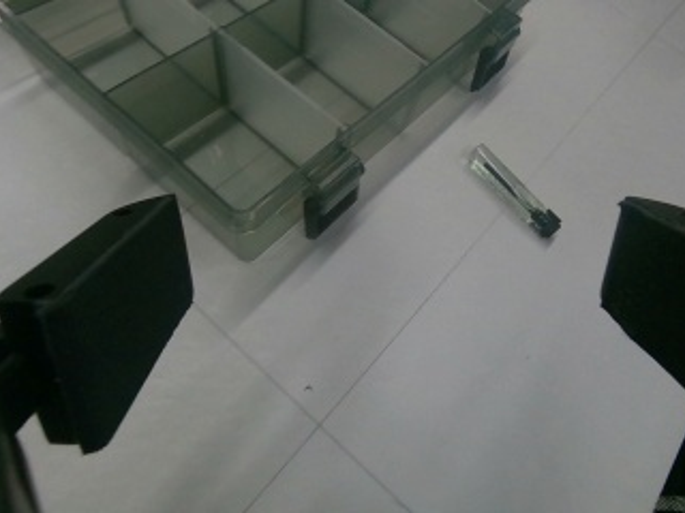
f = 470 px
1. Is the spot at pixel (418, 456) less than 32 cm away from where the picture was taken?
Yes.
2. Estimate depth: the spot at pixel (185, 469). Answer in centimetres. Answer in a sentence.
The spot at pixel (185, 469) sits 14.8 cm from the camera.
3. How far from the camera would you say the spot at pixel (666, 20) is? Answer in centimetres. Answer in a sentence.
The spot at pixel (666, 20) sits 28.7 cm from the camera.
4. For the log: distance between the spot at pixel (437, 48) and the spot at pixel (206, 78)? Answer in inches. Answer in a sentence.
Taking depth into account, the spot at pixel (437, 48) and the spot at pixel (206, 78) are 4.5 in apart.
